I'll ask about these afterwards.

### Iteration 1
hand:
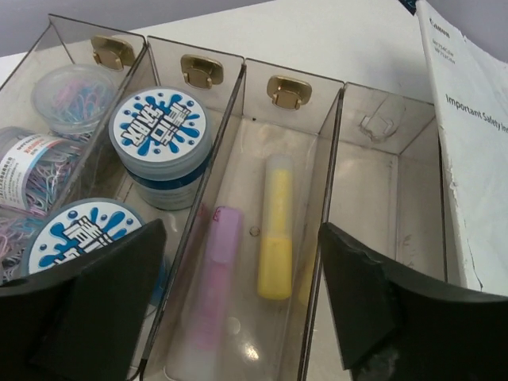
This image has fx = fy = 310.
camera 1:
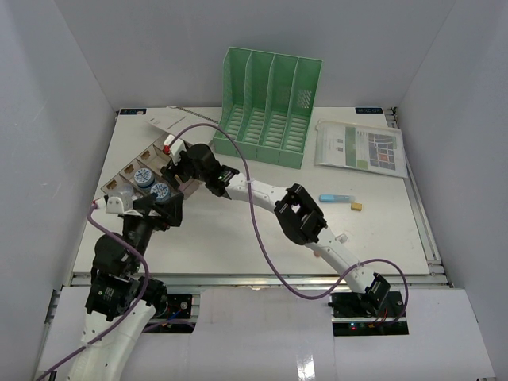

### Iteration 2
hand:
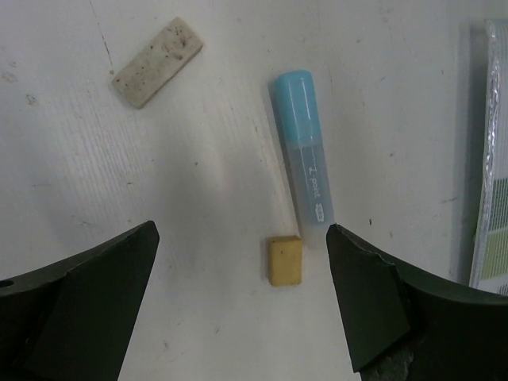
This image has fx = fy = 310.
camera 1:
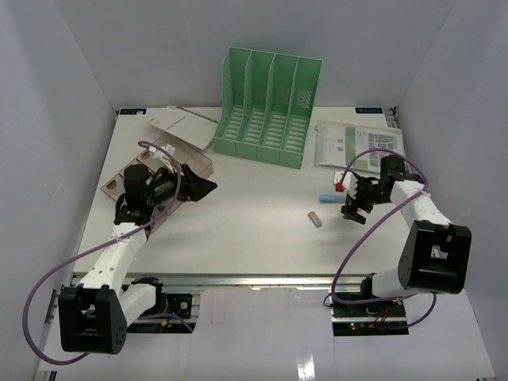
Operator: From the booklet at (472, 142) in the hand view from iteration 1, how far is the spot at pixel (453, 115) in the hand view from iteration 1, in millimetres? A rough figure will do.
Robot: 26 mm.
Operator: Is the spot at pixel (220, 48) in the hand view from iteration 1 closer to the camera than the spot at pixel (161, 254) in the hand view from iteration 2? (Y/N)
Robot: N.
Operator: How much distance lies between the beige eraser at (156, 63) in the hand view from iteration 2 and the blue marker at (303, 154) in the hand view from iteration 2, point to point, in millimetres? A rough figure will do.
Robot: 102 mm.
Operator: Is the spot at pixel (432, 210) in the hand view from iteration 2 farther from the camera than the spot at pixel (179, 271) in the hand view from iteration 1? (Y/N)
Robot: Y.
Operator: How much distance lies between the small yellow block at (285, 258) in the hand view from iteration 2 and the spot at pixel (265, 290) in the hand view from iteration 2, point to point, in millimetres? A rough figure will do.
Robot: 33 mm.
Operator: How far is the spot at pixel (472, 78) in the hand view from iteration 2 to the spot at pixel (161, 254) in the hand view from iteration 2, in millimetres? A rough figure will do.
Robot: 255 mm.
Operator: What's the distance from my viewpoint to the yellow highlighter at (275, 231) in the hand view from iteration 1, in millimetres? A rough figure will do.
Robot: 234 mm.
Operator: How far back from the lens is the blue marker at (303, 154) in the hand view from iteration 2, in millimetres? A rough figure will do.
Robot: 196 mm.
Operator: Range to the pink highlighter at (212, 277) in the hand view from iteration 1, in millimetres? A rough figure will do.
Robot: 228 mm.
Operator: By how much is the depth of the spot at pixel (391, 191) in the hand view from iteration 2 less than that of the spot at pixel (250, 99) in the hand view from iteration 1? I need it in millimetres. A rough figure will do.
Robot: 44 mm.
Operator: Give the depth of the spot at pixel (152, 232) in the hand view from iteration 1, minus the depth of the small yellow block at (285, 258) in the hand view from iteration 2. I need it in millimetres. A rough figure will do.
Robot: -84 mm.
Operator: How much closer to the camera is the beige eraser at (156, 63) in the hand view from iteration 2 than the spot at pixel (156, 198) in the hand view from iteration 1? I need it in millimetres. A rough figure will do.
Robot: 52 mm.
